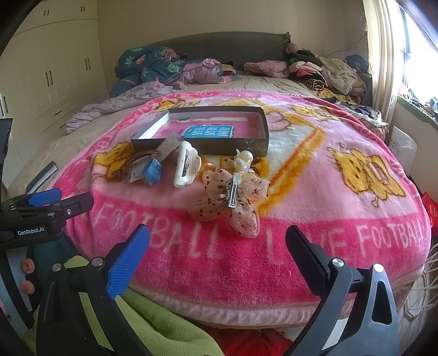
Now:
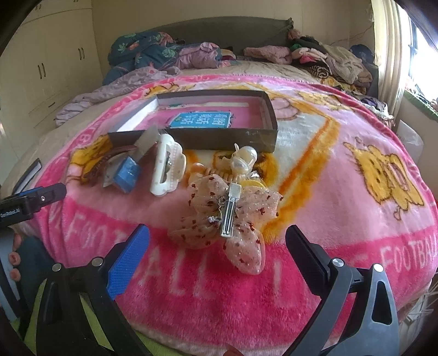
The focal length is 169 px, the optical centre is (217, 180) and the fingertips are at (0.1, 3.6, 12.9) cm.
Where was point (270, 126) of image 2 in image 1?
[263, 136]
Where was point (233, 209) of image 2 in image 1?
[236, 189]
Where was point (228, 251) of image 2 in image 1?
[233, 219]
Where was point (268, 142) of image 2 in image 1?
[262, 148]
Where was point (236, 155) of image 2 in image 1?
[237, 157]
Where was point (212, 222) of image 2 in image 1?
[222, 198]
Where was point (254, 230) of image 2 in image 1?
[250, 204]
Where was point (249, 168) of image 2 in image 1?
[247, 166]
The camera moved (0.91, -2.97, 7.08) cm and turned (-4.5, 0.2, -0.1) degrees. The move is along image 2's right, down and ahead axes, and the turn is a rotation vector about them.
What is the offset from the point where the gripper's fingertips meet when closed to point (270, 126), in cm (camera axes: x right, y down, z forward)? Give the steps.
Match in image 1: (263, 136)
Lens distortion: small
With the camera's turn undone = (263, 136) rotated by (4.5, -0.2, 0.1) degrees = (264, 122)
Disparity in x = 264 - 270 = -6 px, too small to triangulate
Depth by eye ≈ 27.2 cm
Right of the camera ≈ 9.1 cm
Down from the camera ≈ -9.3 cm
From the fingertips = (right, down, depth) - fingertips = (9.1, -9.3, 27.2) - (0.1, 3.6, 12.9) = (9.0, -12.9, 14.3) cm
Between the fingers? no
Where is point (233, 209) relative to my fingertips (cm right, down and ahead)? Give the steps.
Match in image 1: (236, 189)
Lens distortion: small
With the camera's turn undone = (236, 189) rotated by (4.5, -0.2, 0.1) degrees = (235, 176)
Disparity in y = 176 - 209 = -33 px
Pixels from centre = 176 - 180 = -4 px
Depth = (focal length × move down - pixels from centre × move ahead) / disparity = (169 × (-2.97) - (-4) × 7.08) / (-33) = (-501.93 - (-28.32)) / (-33) = -473.61 / (-33) = 14.4 cm
Right of the camera = (x - centre x) × depth / focal length = (233 - 217) × 14.4 / 169 = 1.4 cm
Down from the camera = (y - centre y) × depth / focal length = (209 - 180) × 14.4 / 169 = 2.5 cm
From the fingertips = (right, down, depth) - fingertips = (1.4, 2.5, 14.4) - (0.1, 3.6, 12.9) = (1.3, -1.1, 1.5) cm
Between the fingers? no
